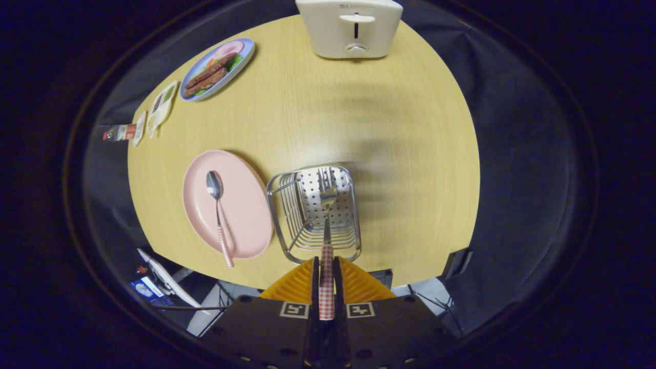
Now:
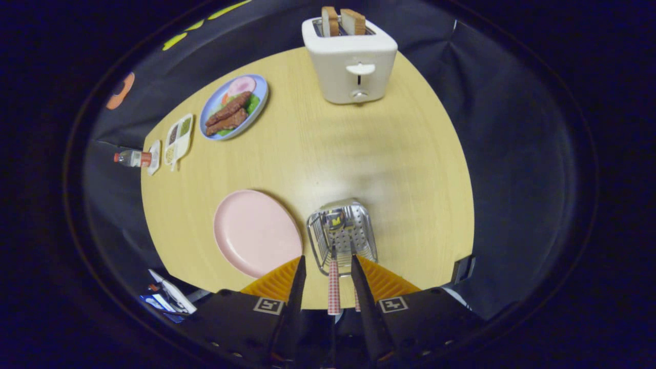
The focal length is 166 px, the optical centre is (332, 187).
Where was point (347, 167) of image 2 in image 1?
[333, 127]
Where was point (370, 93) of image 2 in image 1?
[369, 49]
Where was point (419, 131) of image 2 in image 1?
[425, 97]
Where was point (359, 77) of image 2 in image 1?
[355, 26]
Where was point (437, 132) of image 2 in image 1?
[446, 102]
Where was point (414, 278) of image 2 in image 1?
[402, 267]
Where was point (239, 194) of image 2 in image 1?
[208, 154]
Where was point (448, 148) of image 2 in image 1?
[456, 122]
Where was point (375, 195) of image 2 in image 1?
[366, 165]
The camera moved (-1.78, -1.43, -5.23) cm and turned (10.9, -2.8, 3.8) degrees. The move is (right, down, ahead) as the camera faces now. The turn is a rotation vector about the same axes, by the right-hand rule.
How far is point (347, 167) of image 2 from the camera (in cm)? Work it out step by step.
In image 1: (333, 127)
Lens distortion: too large to triangulate
Estimated depth ≈ 28.5 cm
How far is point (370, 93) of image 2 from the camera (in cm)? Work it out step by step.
In image 1: (369, 49)
Lens distortion: too large to triangulate
Estimated depth ≈ 23.3 cm
